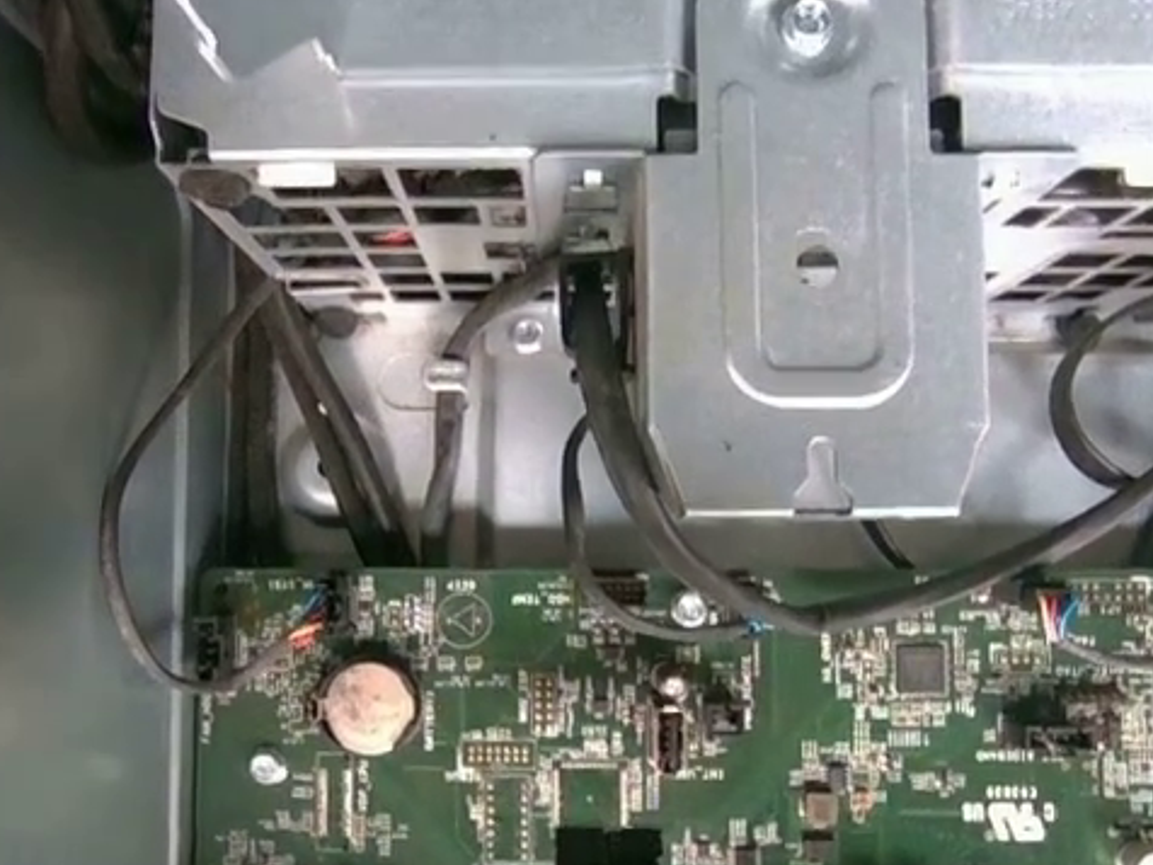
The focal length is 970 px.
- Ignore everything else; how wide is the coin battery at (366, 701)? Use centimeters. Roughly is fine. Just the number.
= 2
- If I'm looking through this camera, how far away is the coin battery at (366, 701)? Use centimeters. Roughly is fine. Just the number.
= 21
